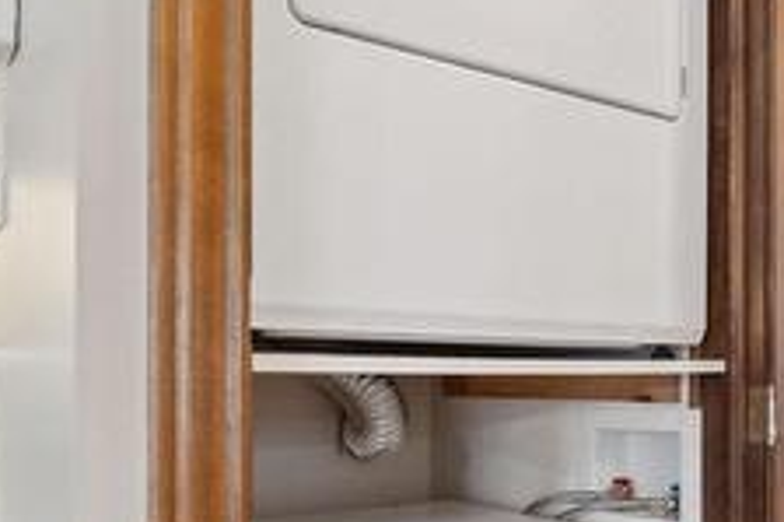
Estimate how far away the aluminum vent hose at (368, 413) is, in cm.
159.2
